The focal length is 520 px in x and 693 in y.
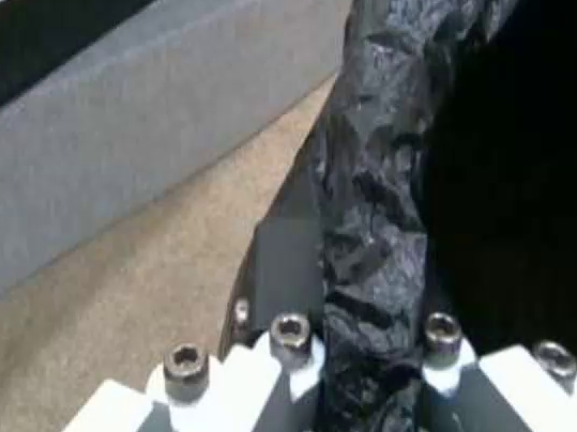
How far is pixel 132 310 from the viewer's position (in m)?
0.551

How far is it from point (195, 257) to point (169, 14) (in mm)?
203

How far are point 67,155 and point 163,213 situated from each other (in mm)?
146

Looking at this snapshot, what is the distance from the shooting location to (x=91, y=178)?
0.531 m

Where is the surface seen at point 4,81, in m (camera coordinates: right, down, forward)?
(-0.219, -0.078, 0.400)

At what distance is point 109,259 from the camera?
0.577 metres

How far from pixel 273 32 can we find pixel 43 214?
0.301m

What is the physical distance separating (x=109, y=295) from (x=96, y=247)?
51mm

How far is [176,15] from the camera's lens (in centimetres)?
52.3

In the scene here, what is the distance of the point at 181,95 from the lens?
56.5cm

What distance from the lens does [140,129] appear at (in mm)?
546

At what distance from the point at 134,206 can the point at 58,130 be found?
145 millimetres

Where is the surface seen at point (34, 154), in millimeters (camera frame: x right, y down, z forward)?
(-227, -42, 465)

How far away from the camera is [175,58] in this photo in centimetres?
53.3

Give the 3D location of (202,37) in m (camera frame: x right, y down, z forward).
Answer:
(-0.090, -0.141, 0.548)

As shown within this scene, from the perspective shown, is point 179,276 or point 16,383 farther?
point 179,276

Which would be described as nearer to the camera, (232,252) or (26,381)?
(26,381)

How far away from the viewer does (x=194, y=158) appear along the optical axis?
637 millimetres

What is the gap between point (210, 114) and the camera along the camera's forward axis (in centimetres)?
61.7

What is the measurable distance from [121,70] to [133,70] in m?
0.014
